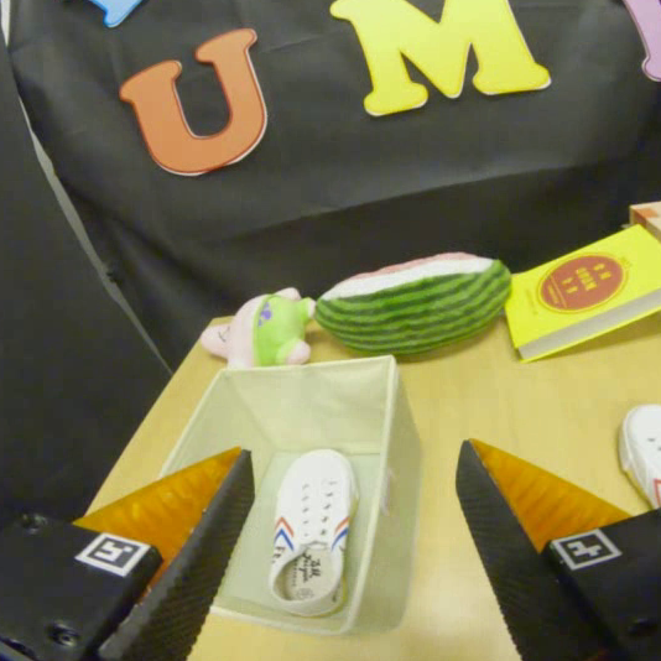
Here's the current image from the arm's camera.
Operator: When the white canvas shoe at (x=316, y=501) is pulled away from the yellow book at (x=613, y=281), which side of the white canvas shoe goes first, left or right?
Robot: left
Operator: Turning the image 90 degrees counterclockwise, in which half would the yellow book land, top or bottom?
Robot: top
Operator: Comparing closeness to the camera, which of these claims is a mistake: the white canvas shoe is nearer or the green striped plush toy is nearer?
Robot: the green striped plush toy is nearer
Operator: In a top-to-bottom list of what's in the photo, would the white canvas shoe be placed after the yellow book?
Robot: yes
